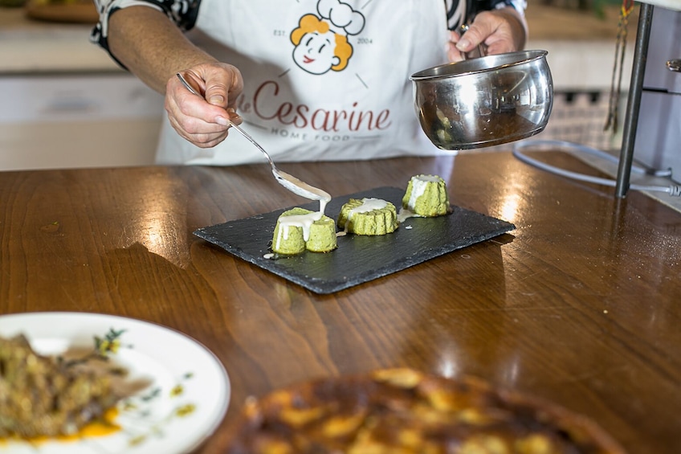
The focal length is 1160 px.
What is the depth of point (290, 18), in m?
1.365
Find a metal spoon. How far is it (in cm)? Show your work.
Pixel: (276, 172)
Edge pixels: (177, 74), (324, 206)
Size in the image = √((324 − 177)² + (206 − 74)²) = 198 px
Real size ≈ 20.1 cm
Distance = focal length × real size ÷ size in the image = 1160 × 20.1 ÷ 198 = 117.8 cm
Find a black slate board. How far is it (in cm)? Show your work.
Pixel: (355, 247)
Edge pixels: (193, 233), (514, 226)
Size in the image = √((514 − 193)² + (233 − 226)²) = 321 px
Real size ≈ 30.5 cm
Distance = focal length × real size ÷ size in the image = 1160 × 30.5 ÷ 321 = 110.2 cm
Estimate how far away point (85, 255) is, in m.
1.071
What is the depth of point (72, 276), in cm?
102.5
